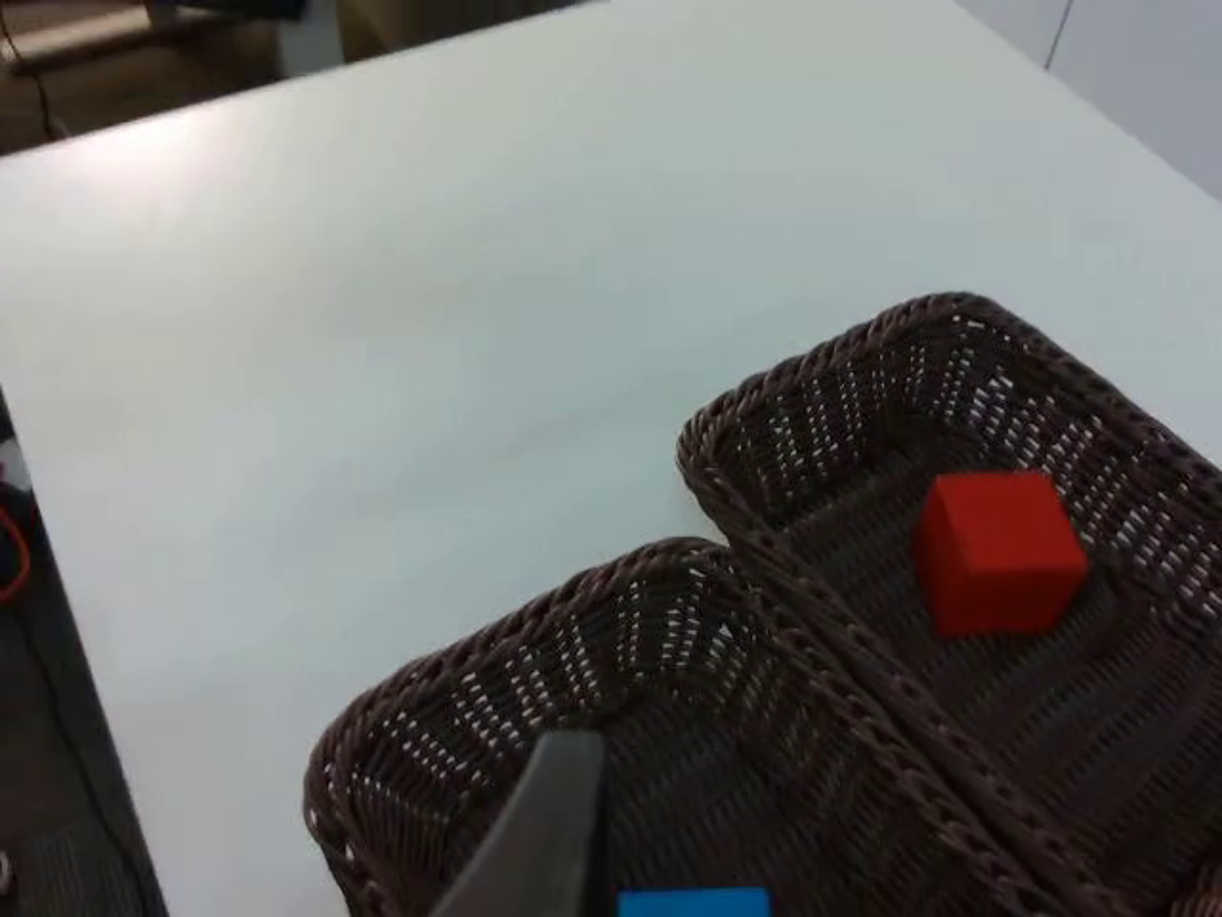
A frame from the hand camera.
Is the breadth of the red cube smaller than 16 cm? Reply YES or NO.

YES

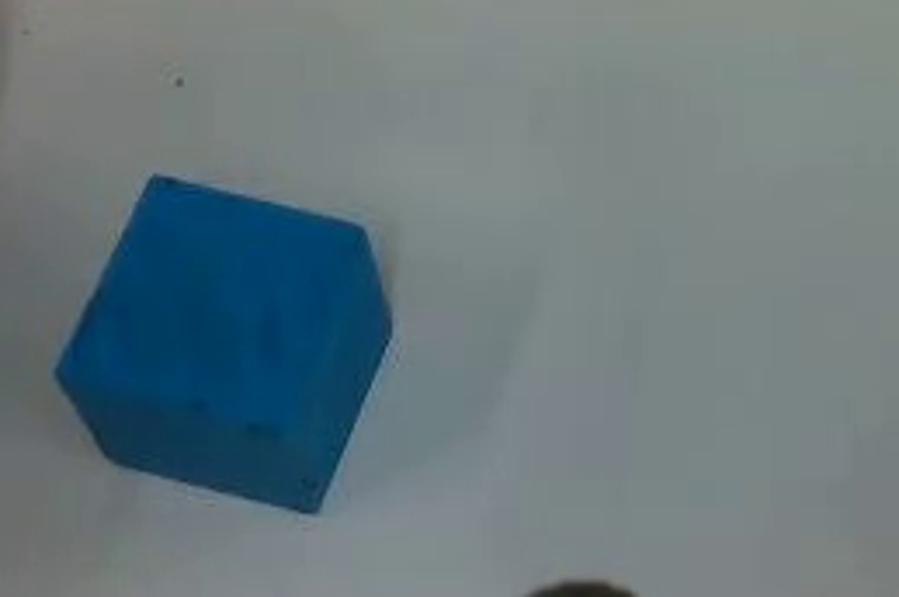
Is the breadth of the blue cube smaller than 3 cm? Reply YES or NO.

NO

